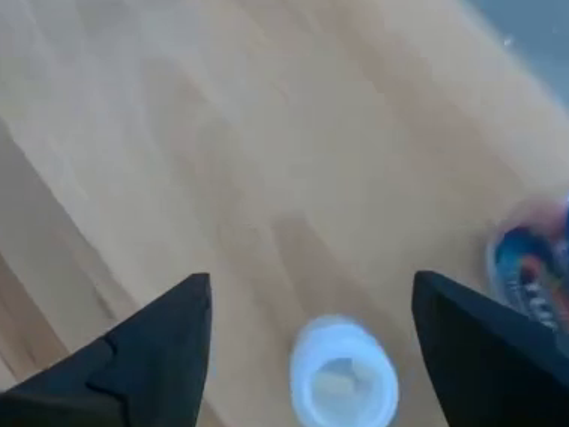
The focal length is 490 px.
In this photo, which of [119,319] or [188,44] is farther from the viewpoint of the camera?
[119,319]

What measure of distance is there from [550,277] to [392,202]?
0.244 ft

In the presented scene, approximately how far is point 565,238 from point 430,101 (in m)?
0.095

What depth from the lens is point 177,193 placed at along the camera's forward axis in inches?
8.31

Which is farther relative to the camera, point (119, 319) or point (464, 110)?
point (119, 319)

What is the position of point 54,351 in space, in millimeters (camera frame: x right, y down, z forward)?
(-168, 100, 350)

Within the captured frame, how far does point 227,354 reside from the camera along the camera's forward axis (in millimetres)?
204

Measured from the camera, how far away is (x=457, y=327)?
86 millimetres

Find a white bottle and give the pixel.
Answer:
[343, 379]

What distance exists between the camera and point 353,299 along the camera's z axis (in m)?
0.205

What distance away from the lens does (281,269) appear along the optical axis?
0.679 feet

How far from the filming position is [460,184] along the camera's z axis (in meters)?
0.209

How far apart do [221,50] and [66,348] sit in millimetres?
253

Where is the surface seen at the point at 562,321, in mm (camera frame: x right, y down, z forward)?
(83, 32, 147)

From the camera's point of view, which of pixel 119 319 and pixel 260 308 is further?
pixel 119 319

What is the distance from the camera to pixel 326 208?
8.22 inches

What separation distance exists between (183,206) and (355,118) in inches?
3.30

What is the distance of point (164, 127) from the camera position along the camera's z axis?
0.214m
